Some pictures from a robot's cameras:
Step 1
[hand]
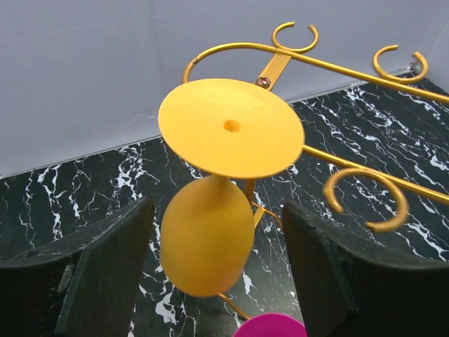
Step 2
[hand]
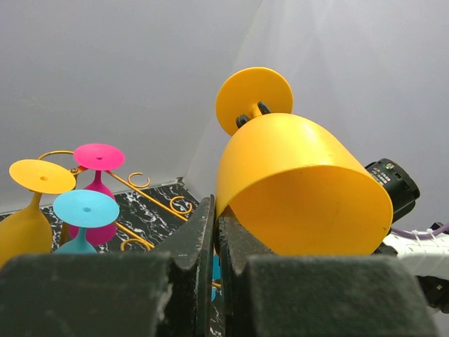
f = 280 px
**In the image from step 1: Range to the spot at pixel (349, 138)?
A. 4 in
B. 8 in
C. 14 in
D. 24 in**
D.

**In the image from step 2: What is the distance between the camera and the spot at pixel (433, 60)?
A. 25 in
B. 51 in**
A.

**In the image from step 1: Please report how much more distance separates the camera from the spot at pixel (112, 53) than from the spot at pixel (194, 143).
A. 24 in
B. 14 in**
B.

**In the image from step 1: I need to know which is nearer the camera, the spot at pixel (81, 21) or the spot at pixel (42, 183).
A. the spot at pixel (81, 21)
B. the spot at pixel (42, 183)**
A.

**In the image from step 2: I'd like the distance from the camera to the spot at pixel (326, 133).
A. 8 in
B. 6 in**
B.

